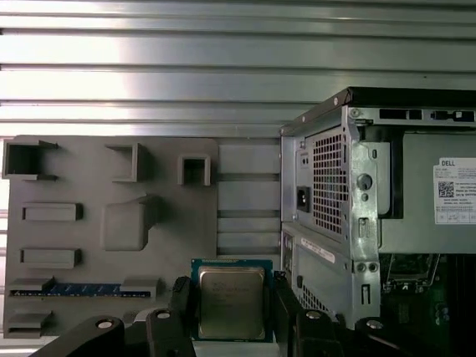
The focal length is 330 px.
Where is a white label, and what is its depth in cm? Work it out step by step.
Position in the image: (457, 175)
Endpoints: (456, 158), (456, 223)
Size in the image = 223 - 158 = 65 px
Actual size ≈ 4.2 cm
Depth = focal length × actual size / size in the image = 330 × 4.2 / 65 = 21.3 cm
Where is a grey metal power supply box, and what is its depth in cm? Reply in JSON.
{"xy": [381, 162], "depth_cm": 19.5}
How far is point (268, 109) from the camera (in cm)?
36.7
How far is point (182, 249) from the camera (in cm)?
34.9
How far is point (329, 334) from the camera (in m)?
0.097
